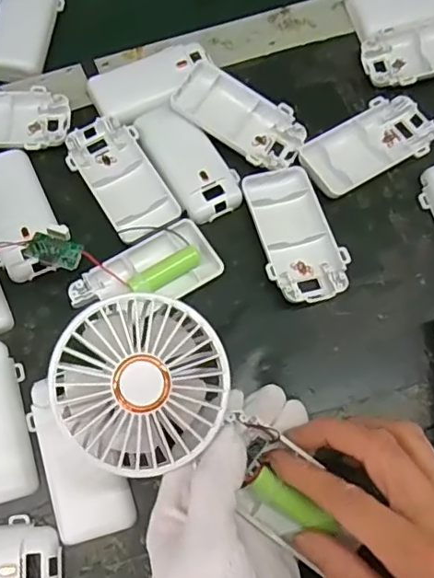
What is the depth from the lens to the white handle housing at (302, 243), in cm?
36.9
